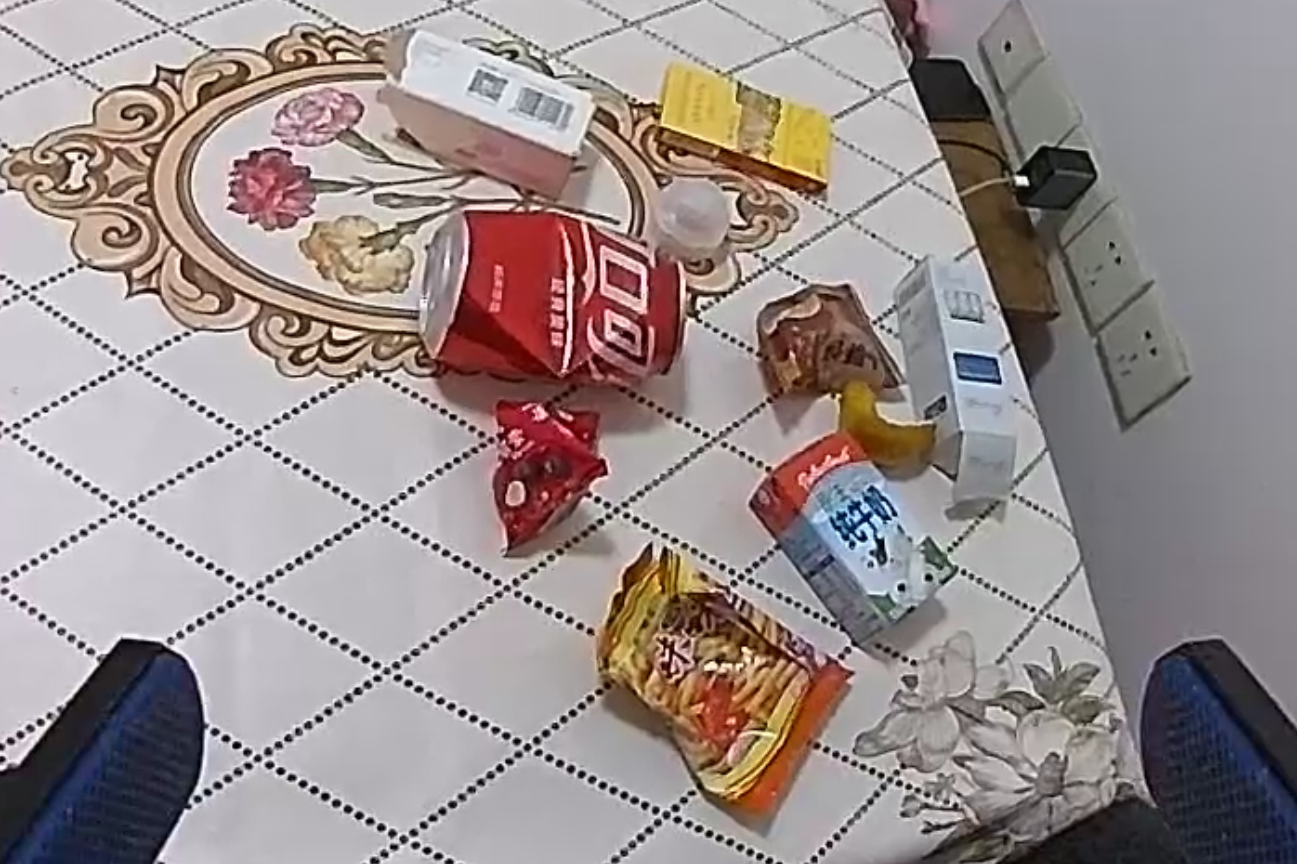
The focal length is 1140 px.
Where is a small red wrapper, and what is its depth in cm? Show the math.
Position in the image: (543, 478)
Endpoints: (550, 405), (550, 526)
Size in pixels = 526 - 405 = 121 px
Real size ≈ 5.0 cm
Distance from the camera = focal length * real size / size in pixels = 1140 * 5.0 / 121 = 47.1 cm
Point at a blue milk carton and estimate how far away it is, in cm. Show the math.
Position in the image: (855, 534)
Endpoints: (788, 459), (913, 616)
Size in pixels = sqrt((913 - 788)^2 + (616 - 459)^2) = 201 px
Real size ≈ 8.8 cm
Distance from the camera = focal length * real size / size in pixels = 1140 * 8.8 / 201 = 49.9 cm
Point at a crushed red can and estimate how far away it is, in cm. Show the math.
Position in the image: (558, 320)
Endpoints: (548, 382), (562, 211)
Size in pixels = sqrt((562 - 548)^2 + (382 - 211)^2) = 172 px
Real size ≈ 7.8 cm
Distance from the camera = focal length * real size / size in pixels = 1140 * 7.8 / 172 = 51.7 cm
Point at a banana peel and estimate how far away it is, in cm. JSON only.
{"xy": [883, 432], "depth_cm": 53.0}
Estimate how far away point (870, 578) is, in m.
0.477
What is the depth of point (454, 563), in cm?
45.4
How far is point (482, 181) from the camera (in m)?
0.559
